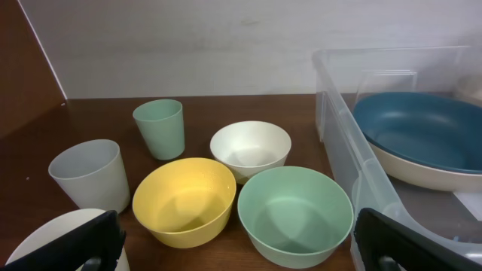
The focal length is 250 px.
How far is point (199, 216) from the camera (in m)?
0.298
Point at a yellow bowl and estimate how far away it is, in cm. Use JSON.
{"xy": [184, 199], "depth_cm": 31.1}
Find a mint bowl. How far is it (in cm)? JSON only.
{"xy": [295, 214], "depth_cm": 30.1}
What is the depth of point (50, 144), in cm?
47.6
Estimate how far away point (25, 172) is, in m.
0.406
